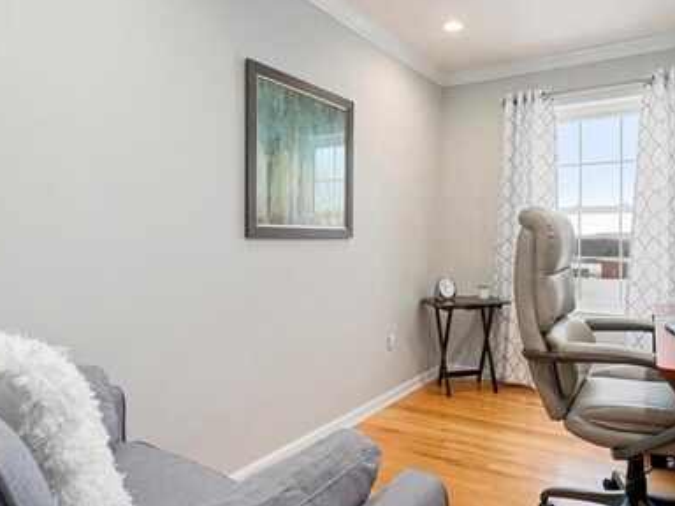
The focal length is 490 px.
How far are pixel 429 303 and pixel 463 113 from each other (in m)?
1.57

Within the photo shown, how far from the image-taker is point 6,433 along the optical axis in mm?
529

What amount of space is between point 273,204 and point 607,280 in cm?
250

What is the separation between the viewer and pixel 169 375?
201 cm

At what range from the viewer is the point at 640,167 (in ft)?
9.94

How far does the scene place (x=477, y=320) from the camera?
376cm

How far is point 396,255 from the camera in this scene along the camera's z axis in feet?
11.1

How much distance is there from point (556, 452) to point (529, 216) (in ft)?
4.60

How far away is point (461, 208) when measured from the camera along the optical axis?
3.87 m

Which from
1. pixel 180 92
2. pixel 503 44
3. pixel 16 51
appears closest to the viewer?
pixel 16 51

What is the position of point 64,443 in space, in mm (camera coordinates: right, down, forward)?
(-341, 242, 677)

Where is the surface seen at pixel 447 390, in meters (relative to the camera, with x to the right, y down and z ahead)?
(0.80, 0.98, 3.42)

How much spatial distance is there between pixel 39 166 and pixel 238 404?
1237 millimetres

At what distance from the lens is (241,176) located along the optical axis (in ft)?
7.48

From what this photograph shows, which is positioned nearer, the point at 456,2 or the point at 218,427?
the point at 218,427

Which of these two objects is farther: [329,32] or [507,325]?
[507,325]

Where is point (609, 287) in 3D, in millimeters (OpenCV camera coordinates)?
(1994, 250, 3355)

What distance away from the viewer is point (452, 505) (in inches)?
79.6

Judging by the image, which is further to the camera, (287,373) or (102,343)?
(287,373)

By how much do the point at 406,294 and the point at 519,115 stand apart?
1.56m

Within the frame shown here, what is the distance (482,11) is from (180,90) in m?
1.82

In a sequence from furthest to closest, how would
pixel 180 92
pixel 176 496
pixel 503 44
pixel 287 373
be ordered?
pixel 503 44 > pixel 287 373 > pixel 180 92 > pixel 176 496

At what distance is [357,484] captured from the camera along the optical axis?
0.81 metres
